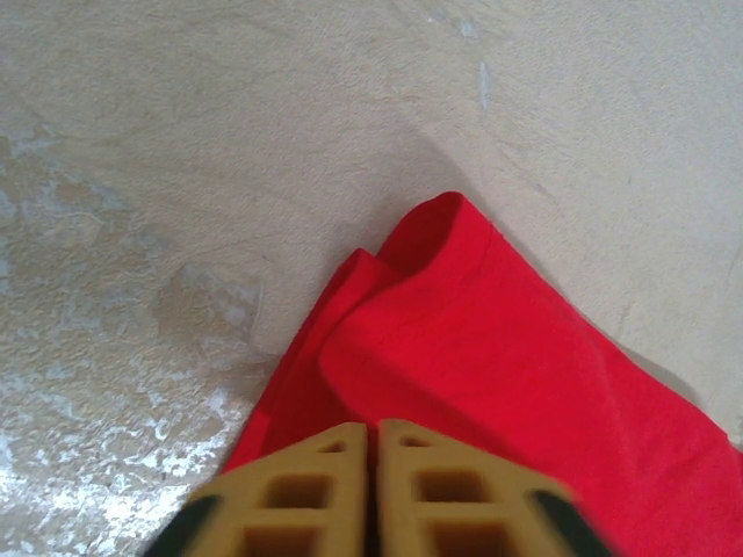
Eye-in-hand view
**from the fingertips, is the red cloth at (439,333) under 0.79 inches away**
no

